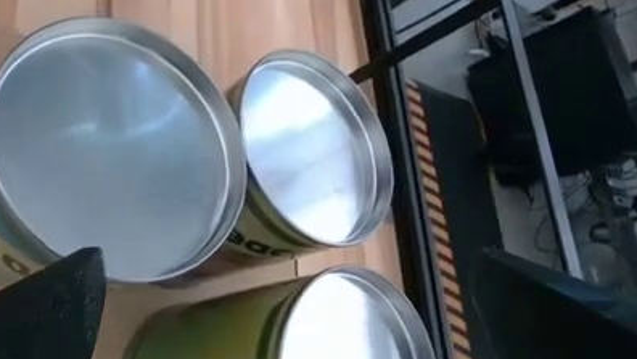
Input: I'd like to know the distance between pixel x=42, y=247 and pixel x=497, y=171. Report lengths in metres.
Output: about 2.359 m
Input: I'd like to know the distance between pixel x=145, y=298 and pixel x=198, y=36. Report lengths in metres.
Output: about 0.189 m
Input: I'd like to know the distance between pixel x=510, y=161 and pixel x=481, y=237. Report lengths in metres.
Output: about 0.374 m
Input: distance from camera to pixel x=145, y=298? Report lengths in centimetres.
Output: about 21.9 cm
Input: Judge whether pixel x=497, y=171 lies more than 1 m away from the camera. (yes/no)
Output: yes
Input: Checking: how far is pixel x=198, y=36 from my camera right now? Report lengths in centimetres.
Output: about 33.8 cm
